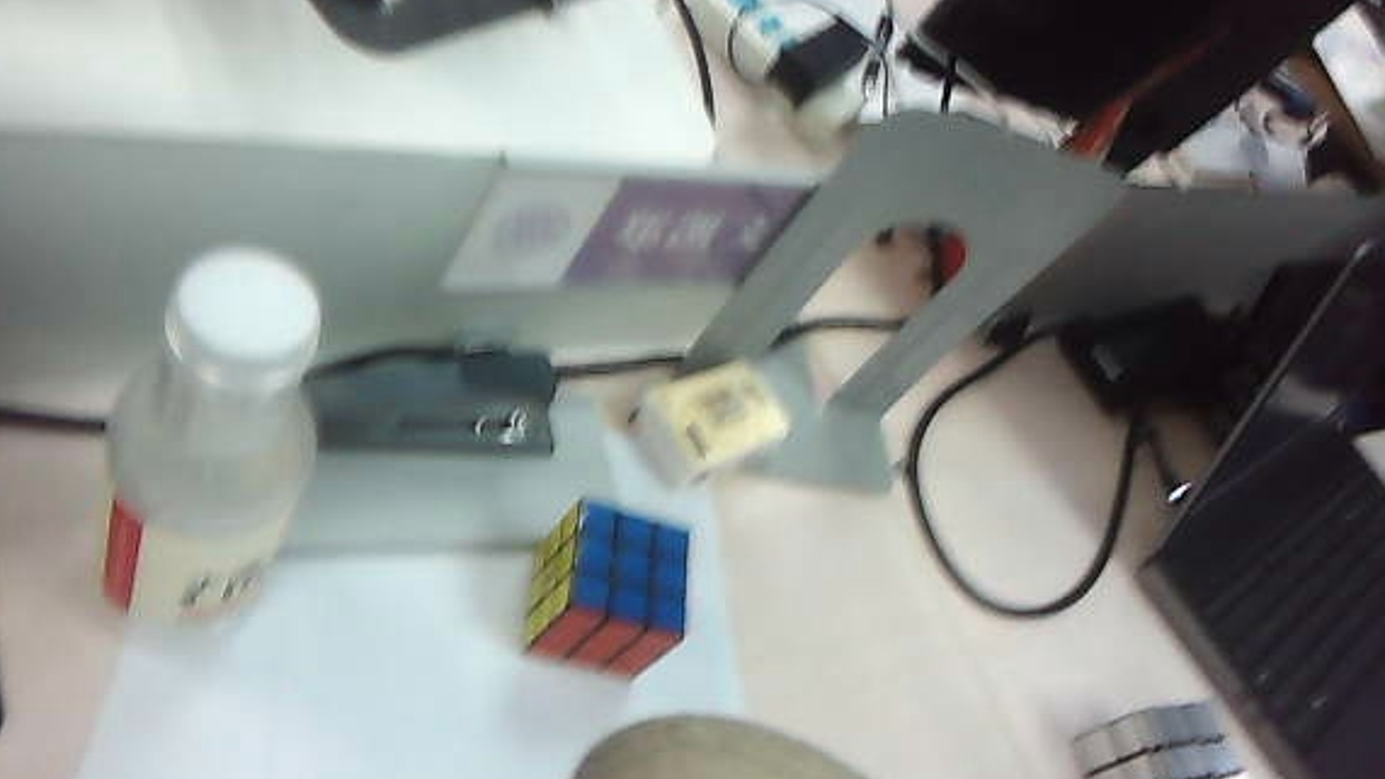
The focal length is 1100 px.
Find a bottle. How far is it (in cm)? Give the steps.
Pixel: (212, 433)
Opposite edges: (107, 430), (313, 438)
Size in pixels = √((313 − 107)² + (438 − 430)²) = 206 px
Real size ≈ 6.7 cm
Depth = focal length × real size / size in pixels = 1100 × 6.7 / 206 = 35.8 cm
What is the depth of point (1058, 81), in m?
0.808
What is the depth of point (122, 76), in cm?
53.8
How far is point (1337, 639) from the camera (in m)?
0.813
